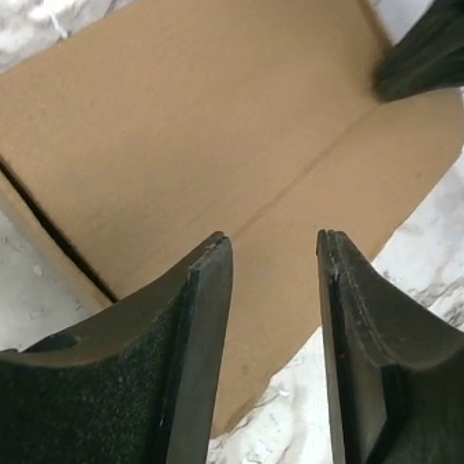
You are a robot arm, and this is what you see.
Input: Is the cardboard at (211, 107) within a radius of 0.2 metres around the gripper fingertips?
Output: Yes.
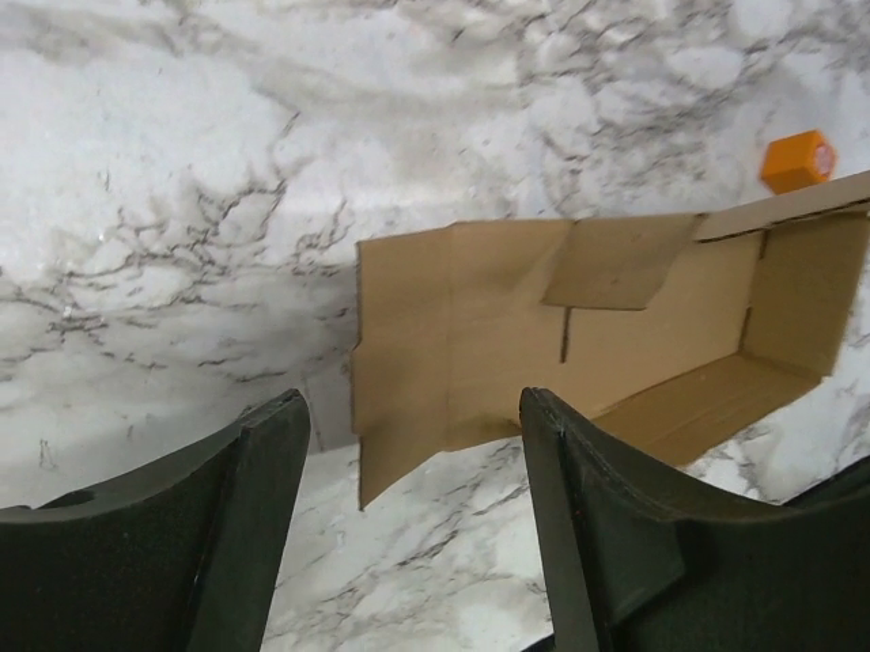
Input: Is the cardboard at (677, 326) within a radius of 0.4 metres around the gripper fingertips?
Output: Yes.
